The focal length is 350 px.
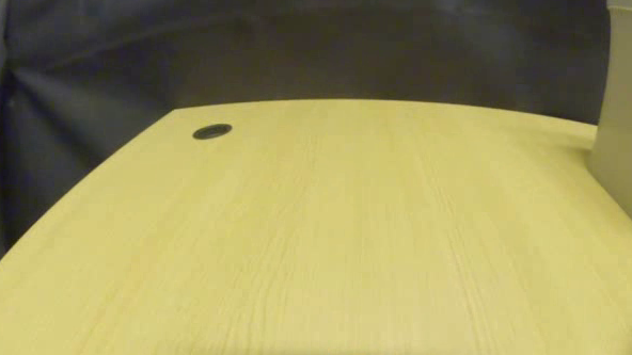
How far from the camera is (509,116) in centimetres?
53.7

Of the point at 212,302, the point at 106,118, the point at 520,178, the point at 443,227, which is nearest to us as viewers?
the point at 212,302

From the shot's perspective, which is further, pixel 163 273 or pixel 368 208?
pixel 368 208

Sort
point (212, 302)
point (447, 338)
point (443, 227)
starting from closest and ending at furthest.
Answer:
point (447, 338) < point (212, 302) < point (443, 227)

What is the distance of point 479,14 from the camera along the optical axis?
465 millimetres

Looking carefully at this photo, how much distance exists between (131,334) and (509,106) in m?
0.674

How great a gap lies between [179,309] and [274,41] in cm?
51.3

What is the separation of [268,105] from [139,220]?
0.370 m

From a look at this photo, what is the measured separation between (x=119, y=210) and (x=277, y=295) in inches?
8.42

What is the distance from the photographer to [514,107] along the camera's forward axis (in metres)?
0.560

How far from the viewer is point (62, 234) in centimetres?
27.7

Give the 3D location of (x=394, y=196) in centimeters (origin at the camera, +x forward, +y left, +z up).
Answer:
(30.7, -7.2, -1.9)

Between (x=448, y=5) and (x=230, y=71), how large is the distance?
0.400 meters

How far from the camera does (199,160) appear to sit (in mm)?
400

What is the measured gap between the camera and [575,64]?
473 mm

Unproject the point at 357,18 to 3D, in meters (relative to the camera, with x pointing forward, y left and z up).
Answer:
(0.514, -0.063, 0.307)

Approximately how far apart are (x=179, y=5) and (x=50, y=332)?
1.944 ft

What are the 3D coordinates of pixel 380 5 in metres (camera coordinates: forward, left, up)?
(0.495, -0.100, 0.330)

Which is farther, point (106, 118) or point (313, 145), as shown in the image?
point (106, 118)

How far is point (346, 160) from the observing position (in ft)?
1.244

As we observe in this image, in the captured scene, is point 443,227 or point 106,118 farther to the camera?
point 106,118

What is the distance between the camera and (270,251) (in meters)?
0.246

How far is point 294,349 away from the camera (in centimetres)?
16.6
